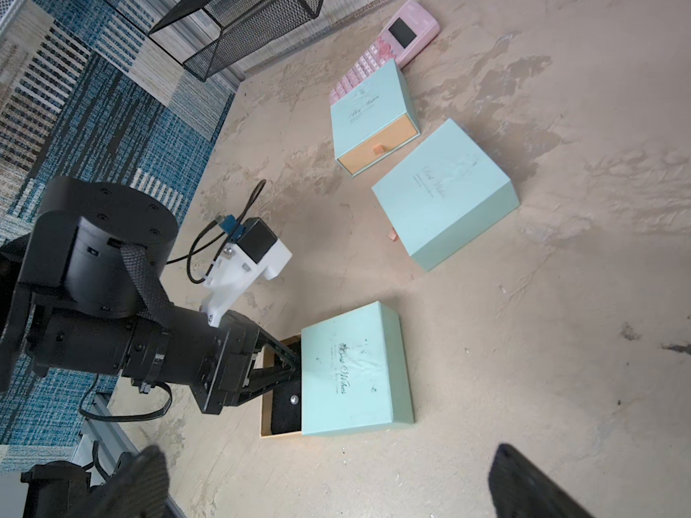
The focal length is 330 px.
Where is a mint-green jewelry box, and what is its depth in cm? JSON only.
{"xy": [354, 370], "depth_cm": 28.5}
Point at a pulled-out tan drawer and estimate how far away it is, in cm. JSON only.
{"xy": [262, 412], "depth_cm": 34.5}
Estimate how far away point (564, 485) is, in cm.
20.4
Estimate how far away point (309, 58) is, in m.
0.60
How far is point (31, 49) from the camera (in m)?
0.56
